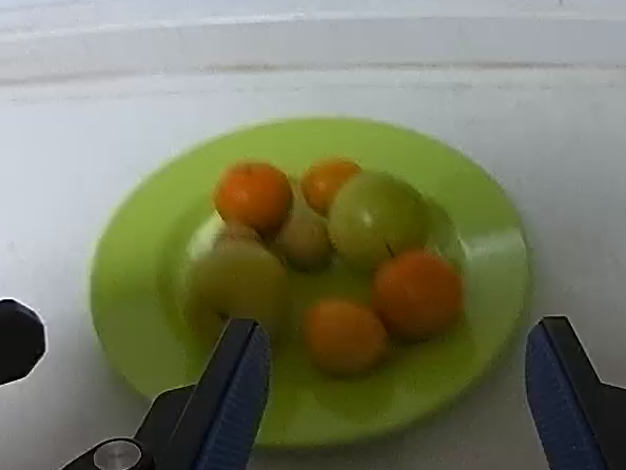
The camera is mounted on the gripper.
Someone wants to drag the green plate @ <144, 252> to the orange @ <414, 290>. Do they drag it right or left in the picture? Answer: right
Is the width of the orange @ <414, 290> too great for fingers that open to 2 centimeters? Return a boolean. Answer: true
